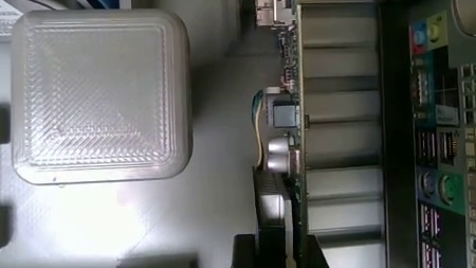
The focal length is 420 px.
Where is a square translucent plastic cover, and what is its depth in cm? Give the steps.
Pixel: (103, 113)
Endpoints: (12, 98), (188, 93)
Size in the image = √((188 − 12)² + (98 − 93)²) = 176 px
True size ≈ 2.7 cm
Distance = focal length × true size ÷ size in the image = 420 × 2.7 ÷ 176 = 6.4 cm
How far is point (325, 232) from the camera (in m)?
0.214
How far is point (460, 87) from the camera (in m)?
0.167
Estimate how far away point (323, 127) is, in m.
0.217
